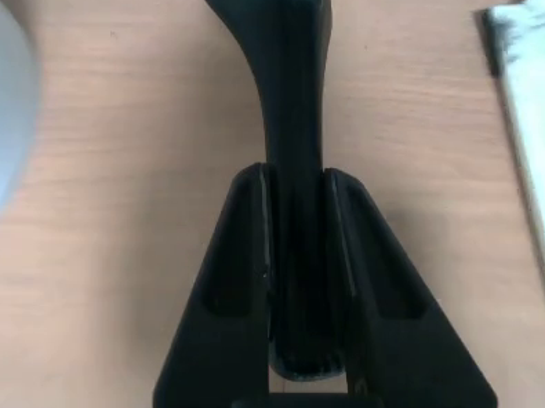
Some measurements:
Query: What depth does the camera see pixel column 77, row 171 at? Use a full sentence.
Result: The distance between the lens and pixel column 77, row 171 is 188mm.
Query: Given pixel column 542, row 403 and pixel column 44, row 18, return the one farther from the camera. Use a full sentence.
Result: In this photo, of pixel column 542, row 403 and pixel column 44, row 18, the more distant one is pixel column 44, row 18.
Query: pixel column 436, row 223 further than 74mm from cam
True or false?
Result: True.
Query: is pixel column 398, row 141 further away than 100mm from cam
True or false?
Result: True.
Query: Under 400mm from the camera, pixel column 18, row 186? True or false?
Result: True.
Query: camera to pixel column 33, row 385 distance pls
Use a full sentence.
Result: From the lens, pixel column 33, row 385 is about 169mm away.
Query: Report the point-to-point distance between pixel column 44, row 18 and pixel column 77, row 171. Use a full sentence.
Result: The distance from pixel column 44, row 18 to pixel column 77, row 171 is 80mm.
